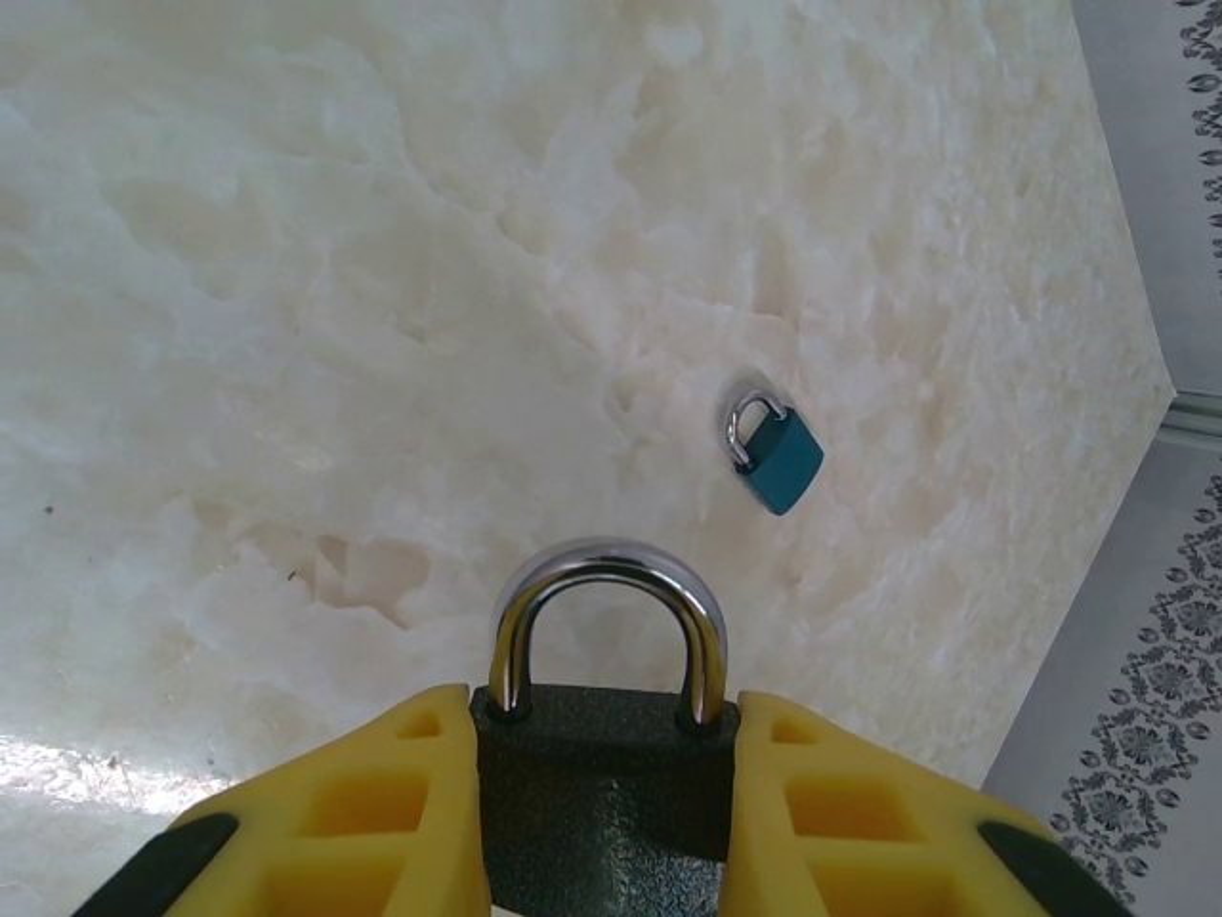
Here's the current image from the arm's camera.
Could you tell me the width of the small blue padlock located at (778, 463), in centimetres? 3.6
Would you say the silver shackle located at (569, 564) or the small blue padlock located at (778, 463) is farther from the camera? small blue padlock
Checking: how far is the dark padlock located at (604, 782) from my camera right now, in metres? 0.081
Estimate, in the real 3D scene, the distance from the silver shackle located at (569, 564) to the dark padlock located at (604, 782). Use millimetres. 24
